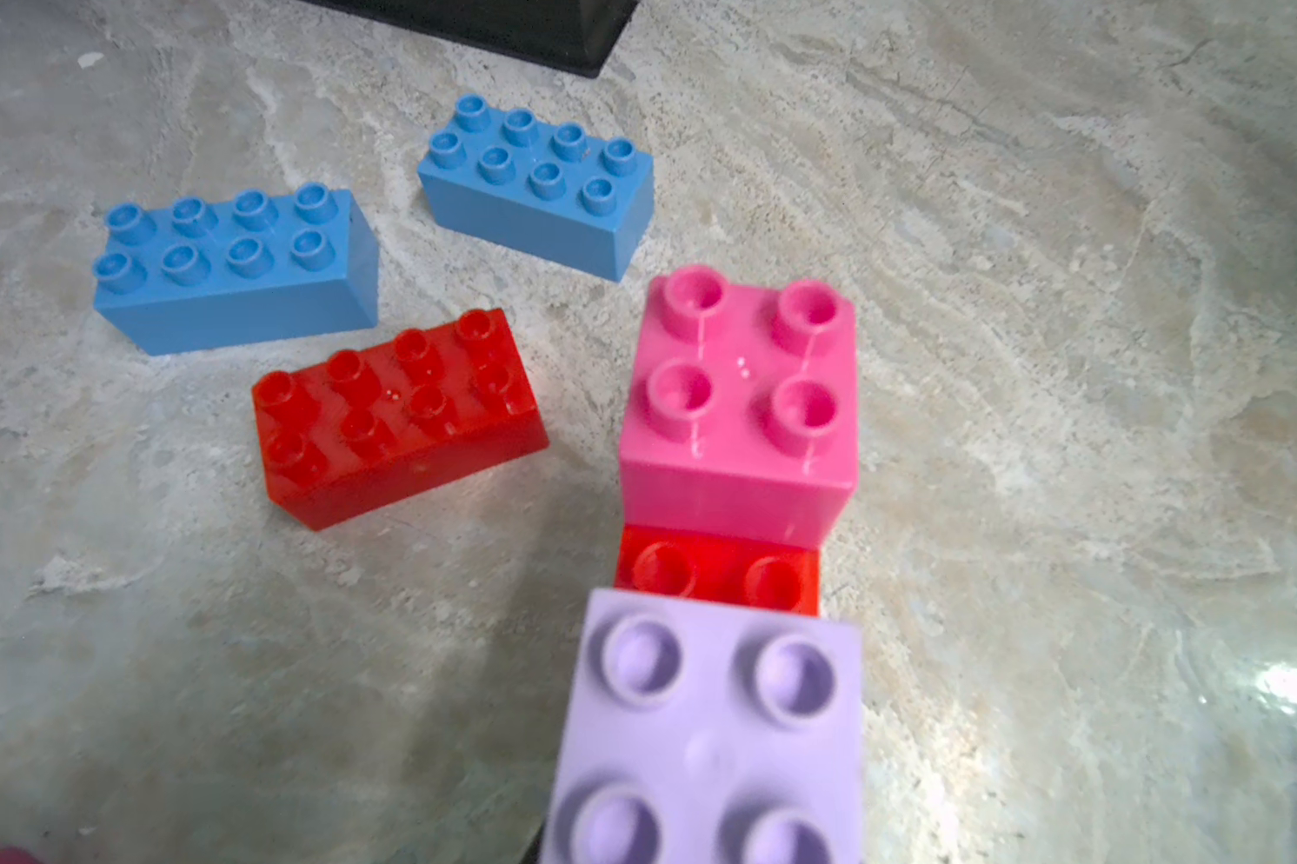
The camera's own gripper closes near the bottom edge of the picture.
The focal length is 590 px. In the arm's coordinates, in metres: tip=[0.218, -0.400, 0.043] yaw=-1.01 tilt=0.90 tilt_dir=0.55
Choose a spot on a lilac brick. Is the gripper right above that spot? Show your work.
Lilac brick: at (709, 771)
Going straight down, the gripper lands at: (683, 838)
Error right in the picture ~ 0.003 m
Error up in the picture ~ 0.008 m
Picture right, in the arm's axes = (cos(yaw), sin(yaw)) = (cos(-1.01), sin(-1.01)) = (0.532, -0.847)
Picture up, in the arm's axes = (-sin(yaw), cos(yaw)) = (0.847, 0.532)
Move = error right * picture right + error up * picture up = 0.003 * (0.532, -0.847) + 0.008 * (0.847, 0.532) = (0.008, 0.002) m
Target = tip + move = (0.218, -0.400) + (0.008, 0.002) = (0.226, -0.398) m
Distance to move = sqrt(0.008**2 + 0.002**2) = 0.008 m
Lined up (within 0.02 m)? 0.008 < 0.02, so yes
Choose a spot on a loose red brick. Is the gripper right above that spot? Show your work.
Loose red brick: at (395, 418)
Going straight down, the gripper lands at: (683, 838)
Error right in the picture ~ -0.069 m
Error up in the picture ~ 0.084 m
Picture right, in the arm's axes = (cos(yaw), sin(yaw)) = (cos(-1.01), sin(-1.01)) = (0.532, -0.847)
Picture up, in the arm's axes = (-sin(yaw), cos(yaw)) = (0.847, 0.532)
Move = error right * picture right + error up * picture up = -0.069 * (0.532, -0.847) + 0.084 * (0.847, 0.532) = (0.034, 0.103) m
Target = tip + move = (0.218, -0.400) + (0.034, 0.103) = (0.252, -0.297) m
Distance to move = sqrt(0.034**2 + 0.103**2) = 0.108 m
Lined up (within 0.02 m)? 0.108 >= 0.02, so no
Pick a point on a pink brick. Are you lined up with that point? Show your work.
Pink brick: at (739, 408)
Going straight down, the gripper lands at: (683, 838)
Error right in the picture ~ 0.007 m
Error up in the picture ~ 0.047 m
Picture right, in the arm's axes = (cos(yaw), sin(yaw)) = (cos(-1.01), sin(-1.01)) = (0.532, -0.847)
Picture up, in the arm's axes = (-sin(yaw), cos(yaw)) = (0.847, 0.532)
Move = error right * picture right + error up * picture up = 0.007 * (0.532, -0.847) + 0.047 * (0.847, 0.532) = (0.044, 0.019) m
Target = tip + move = (0.218, -0.400) + (0.044, 0.019) = (0.262, -0.381) m
Distance to move = sqrt(0.044**2 + 0.019**2) = 0.048 m
Lined up (within 0.02 m)? 0.048 >= 0.02, so no
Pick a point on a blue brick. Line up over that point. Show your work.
Blue brick: at (233, 266)
Going straight down, the gripper lands at: (683, 838)
Error right in the picture ~ -0.115 m
Error up in the picture ~ 0.123 m
Picture right, in the arm's axes = (cos(yaw), sin(yaw)) = (cos(-1.01), sin(-1.01)) = (0.532, -0.847)
Picture up, in the arm's axes = (-sin(yaw), cos(yaw)) = (0.847, 0.532)
Move = error right * picture right + error up * picture up = -0.115 * (0.532, -0.847) + 0.123 * (0.847, 0.532) = (0.043, 0.163) m
Target = tip + move = (0.218, -0.400) + (0.043, 0.163) = (0.261, -0.237) m
Distance to move = sqrt(0.043**2 + 0.163**2) = 0.169 m
Lined up before the move (within 0.02 m)? 0.169 >= 0.02, so no
